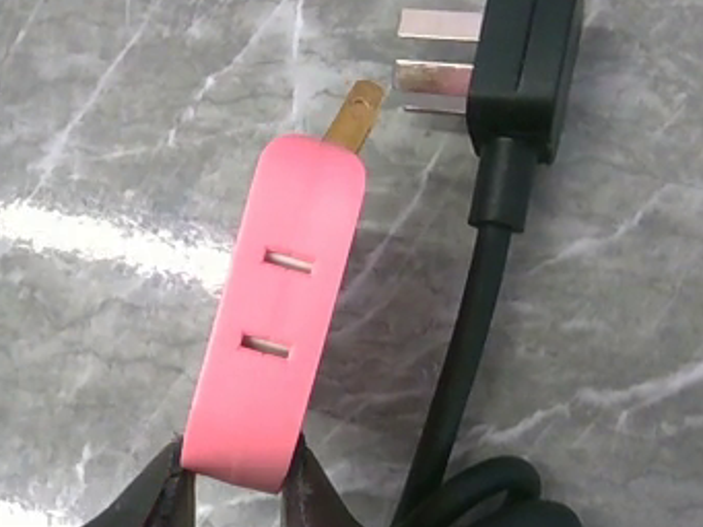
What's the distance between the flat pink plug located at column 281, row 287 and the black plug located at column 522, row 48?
~7.8 cm
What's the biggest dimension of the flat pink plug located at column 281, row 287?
~5.3 cm
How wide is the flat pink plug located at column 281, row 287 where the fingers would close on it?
~1.6 cm
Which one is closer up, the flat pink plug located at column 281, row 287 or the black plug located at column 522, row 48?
The flat pink plug
